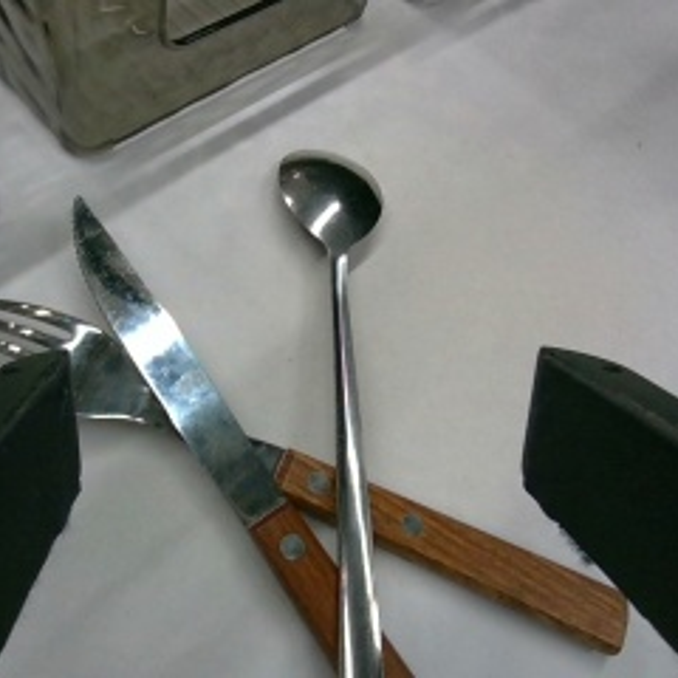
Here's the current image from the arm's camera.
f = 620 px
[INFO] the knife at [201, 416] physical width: 15 mm
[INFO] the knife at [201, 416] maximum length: 131 mm
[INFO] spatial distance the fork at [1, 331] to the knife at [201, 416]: 60 mm
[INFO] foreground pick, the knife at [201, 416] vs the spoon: the knife
